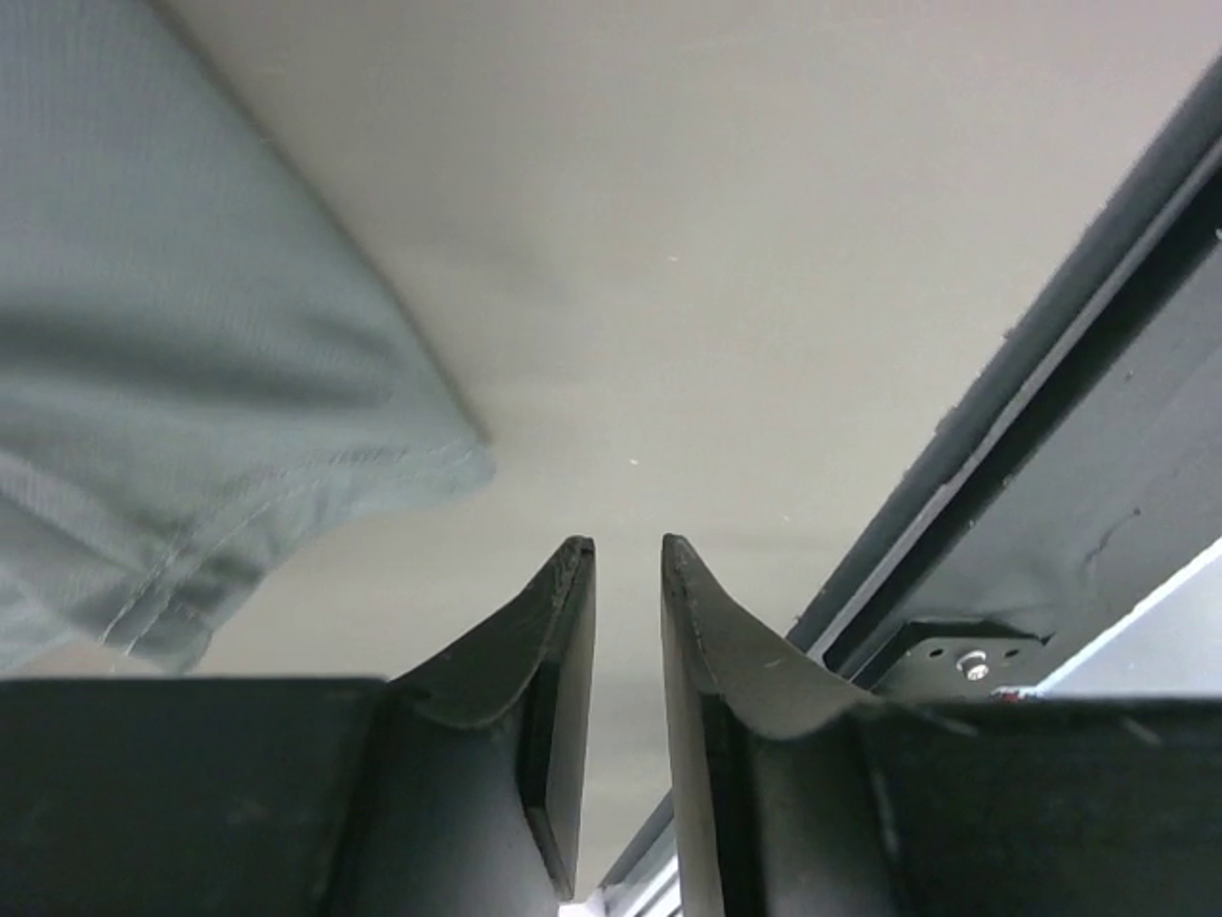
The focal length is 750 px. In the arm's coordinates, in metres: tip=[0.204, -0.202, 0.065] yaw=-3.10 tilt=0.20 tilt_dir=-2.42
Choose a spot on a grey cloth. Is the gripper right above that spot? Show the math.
Grey cloth: pixel (222, 392)
Going straight down, the gripper lands at: (592, 385)
Gap right in the picture ≈ -0.087 m
Gap up in the picture ≈ 0.013 m
Picture right, in the arm's axes = (cos(yaw), sin(yaw)) = (cos(-3.10), sin(-3.10)) = (-0.999, -0.042)
Picture up, in the arm's axes = (-sin(yaw), cos(yaw)) = (0.042, -0.999)
Move = gap right × picture right + gap up × picture up = -0.087 × (-0.999, -0.042) + 0.013 × (0.042, -0.999) = (0.087, -0.009) m
Goal = tip + move = (0.204, -0.202) + (0.087, -0.009) = (0.291, -0.211) m
Distance to move = √(0.087² + (-0.009)²) = 0.087 m
Lined up (within 0.02 m)? 0.087 ≥ 0.02, so no
